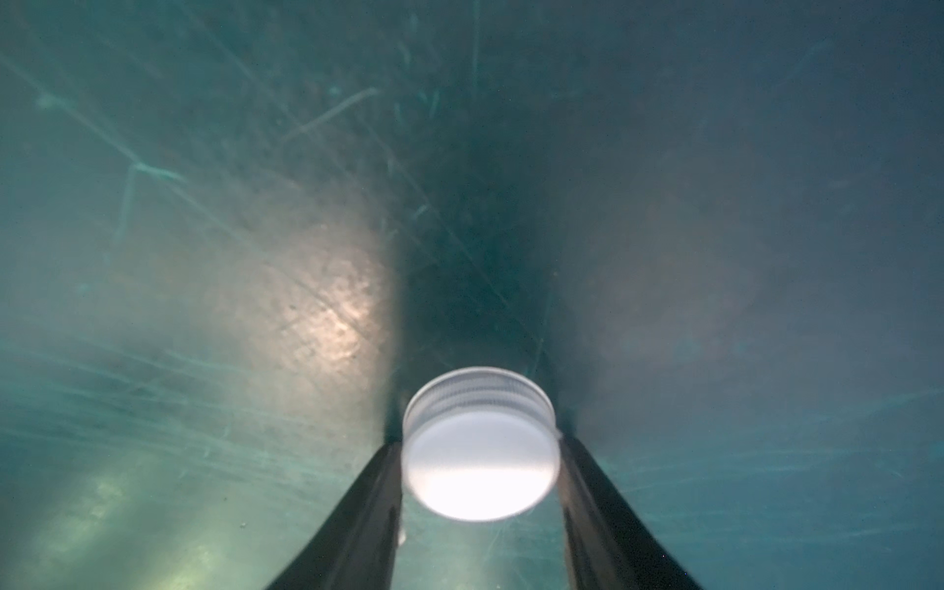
If the end effector should aim straight at the white cap, what in-plane move is needed? (in cm) left 0.3, up 2.5
